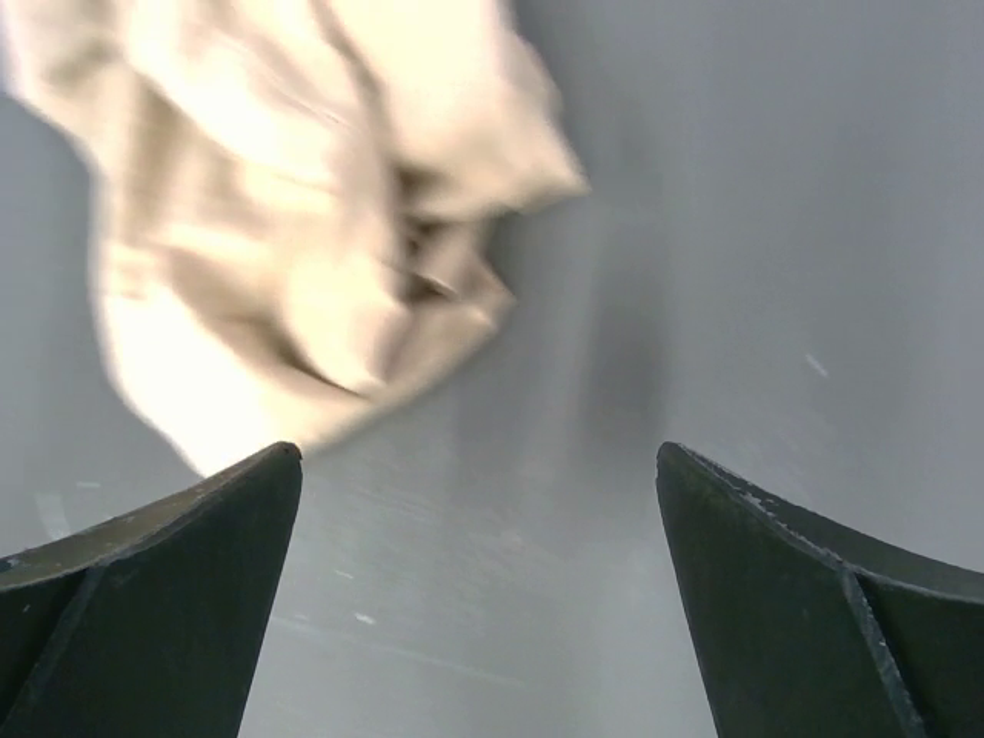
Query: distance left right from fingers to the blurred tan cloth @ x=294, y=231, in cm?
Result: left by 6.8
